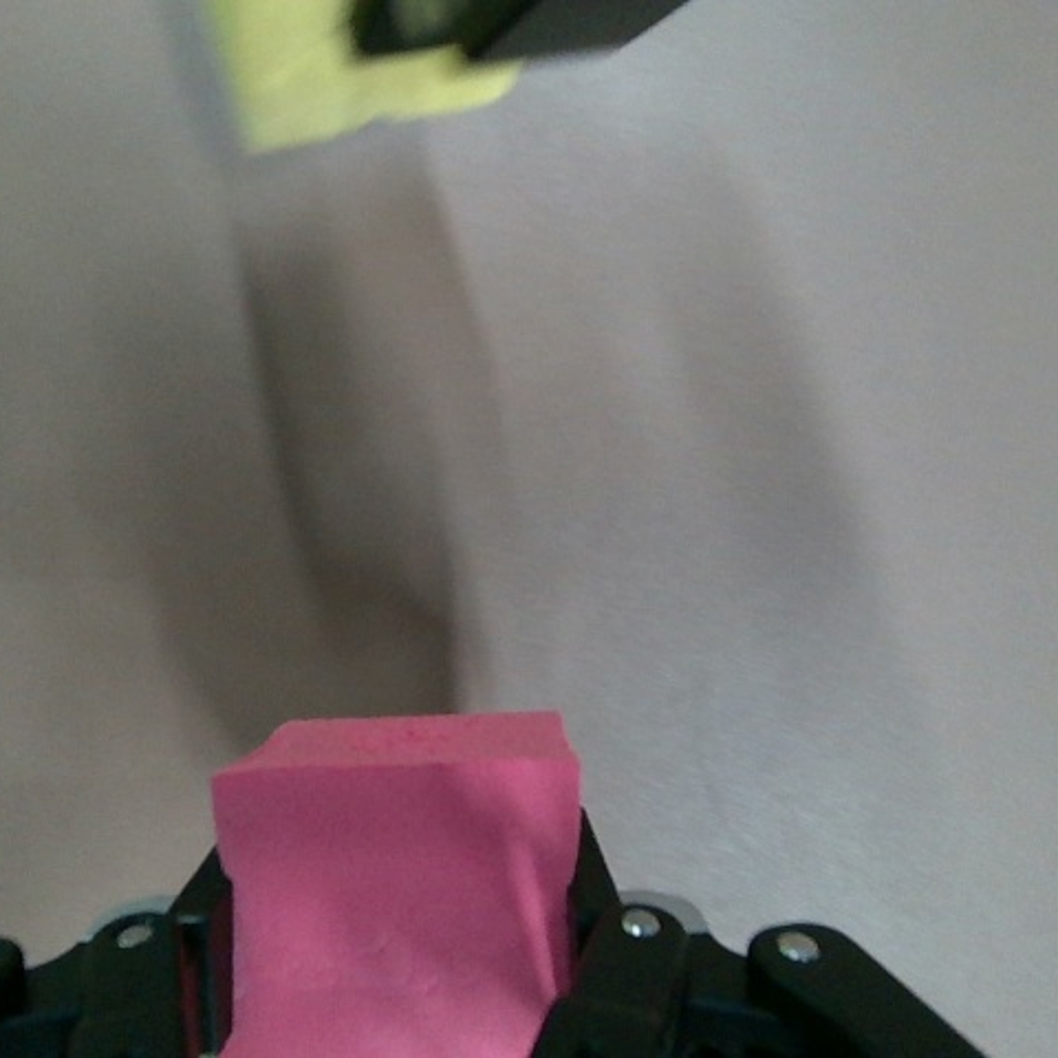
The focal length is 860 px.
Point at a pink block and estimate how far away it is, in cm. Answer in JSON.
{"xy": [397, 854], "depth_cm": 12.7}
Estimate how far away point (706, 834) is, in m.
0.241
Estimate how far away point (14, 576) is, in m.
0.245
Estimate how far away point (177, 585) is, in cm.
24.5
